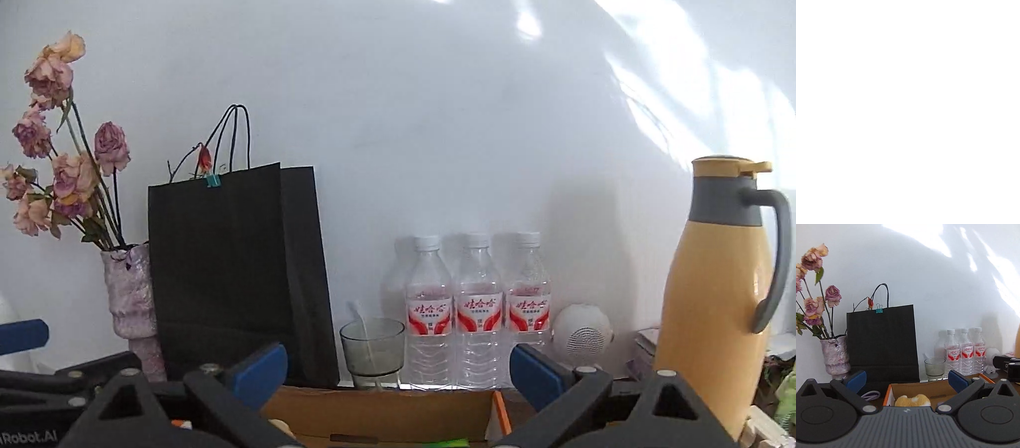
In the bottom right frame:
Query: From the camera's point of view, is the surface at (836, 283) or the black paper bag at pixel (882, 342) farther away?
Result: The surface at (836, 283), it's more distant.
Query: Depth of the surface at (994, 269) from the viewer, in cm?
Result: The surface at (994, 269) sits about 47.2 cm away.
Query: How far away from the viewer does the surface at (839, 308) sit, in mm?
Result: Around 518 mm.
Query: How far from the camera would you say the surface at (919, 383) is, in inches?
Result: 15.8 in or so.
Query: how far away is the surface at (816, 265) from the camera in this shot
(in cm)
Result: Around 24.4 cm.
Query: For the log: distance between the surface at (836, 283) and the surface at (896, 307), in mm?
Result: 346 mm
